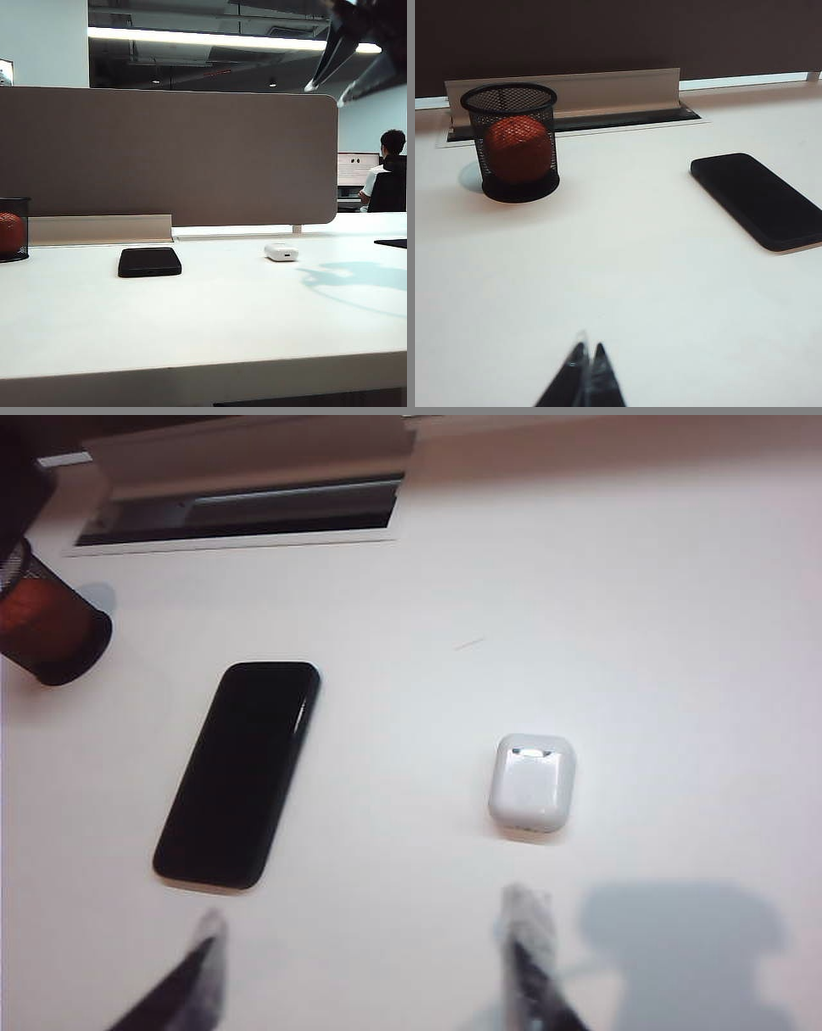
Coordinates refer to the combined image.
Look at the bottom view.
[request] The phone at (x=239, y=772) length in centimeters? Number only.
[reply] 16.7
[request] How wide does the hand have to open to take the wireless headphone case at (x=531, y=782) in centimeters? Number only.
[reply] 4.4
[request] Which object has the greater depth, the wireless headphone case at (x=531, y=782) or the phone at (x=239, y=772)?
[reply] phone
